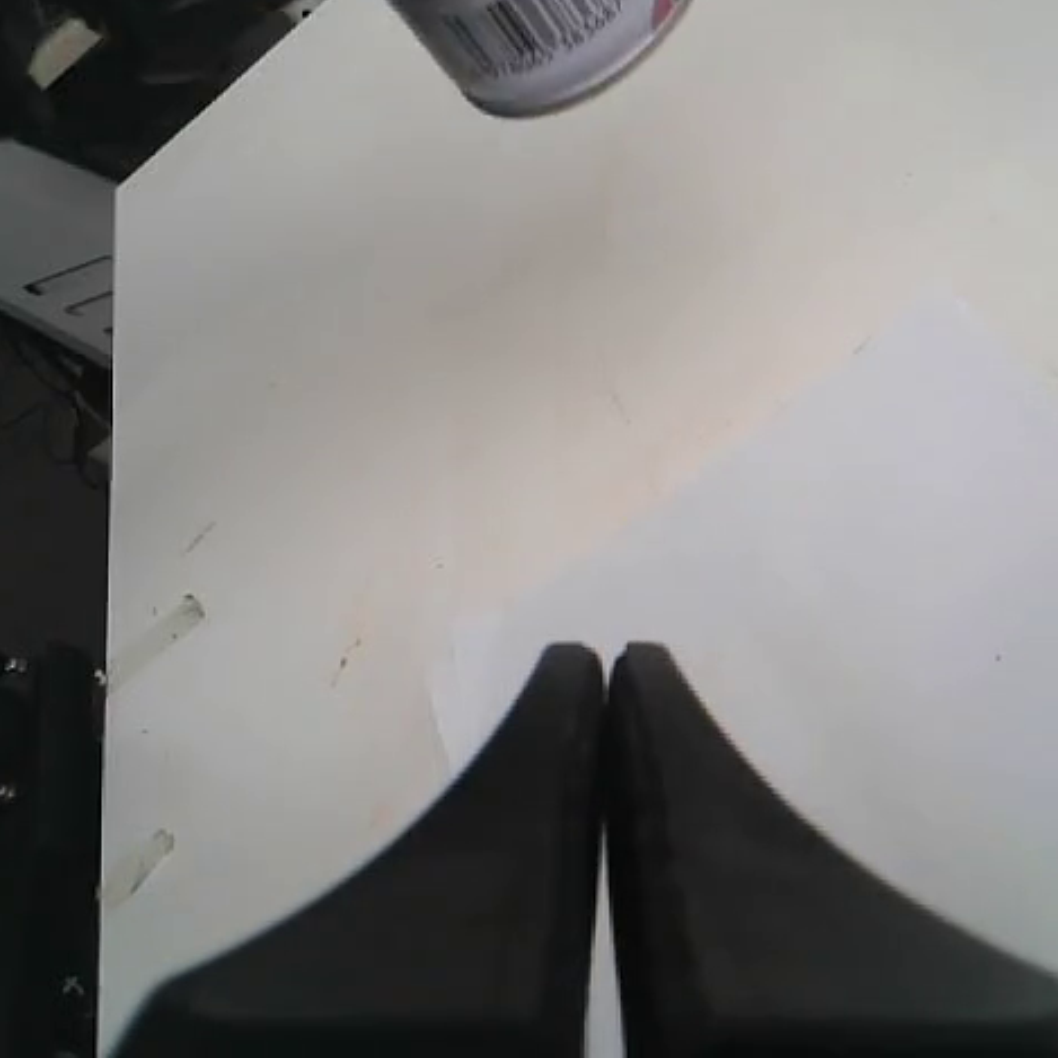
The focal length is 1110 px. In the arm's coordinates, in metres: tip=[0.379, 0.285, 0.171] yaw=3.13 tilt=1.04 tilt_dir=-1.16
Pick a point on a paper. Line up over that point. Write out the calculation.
Paper: pixel (955, 650)
Spot straight below the gripper: (1049, 988)
Offset right in the picture ≈ -0.008 m
Offset up in the picture ≈ 0.084 m
Picture right, in the arm's axes = (cos(yaw), sin(yaw)) = (cos(3.13), sin(3.13)) = (-1.000, 0.012)
Picture up, in the arm's axes = (-sin(yaw), cos(yaw)) = (-0.012, -1.000)
Move = offset right * picture right + offset up * picture up = -0.008 * (-1.000, 0.012) + 0.084 * (-0.012, -1.000) = (0.007, -0.084) m
Goal = tip + move = (0.379, 0.285) + (0.007, -0.084) = (0.386, 0.201) m
Distance to move = sqrt(0.007^2 + (-0.084)^2) = 0.084 m
Lined up to begin with (within 0.02 m)? 0.084 >= 0.02, so no
